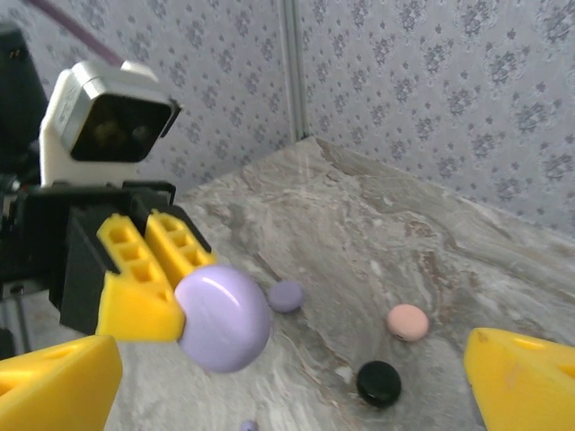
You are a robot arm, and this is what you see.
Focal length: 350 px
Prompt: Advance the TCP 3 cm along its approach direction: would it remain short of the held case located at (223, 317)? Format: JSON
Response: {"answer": true}

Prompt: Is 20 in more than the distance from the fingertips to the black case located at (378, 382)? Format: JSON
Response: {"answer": true}

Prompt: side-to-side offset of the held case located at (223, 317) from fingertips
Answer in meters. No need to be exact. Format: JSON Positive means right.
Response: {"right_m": -0.03}

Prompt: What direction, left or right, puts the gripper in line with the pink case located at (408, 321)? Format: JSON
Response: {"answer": "right"}

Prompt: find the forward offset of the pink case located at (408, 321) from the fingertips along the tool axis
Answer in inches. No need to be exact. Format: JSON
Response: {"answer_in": 10}

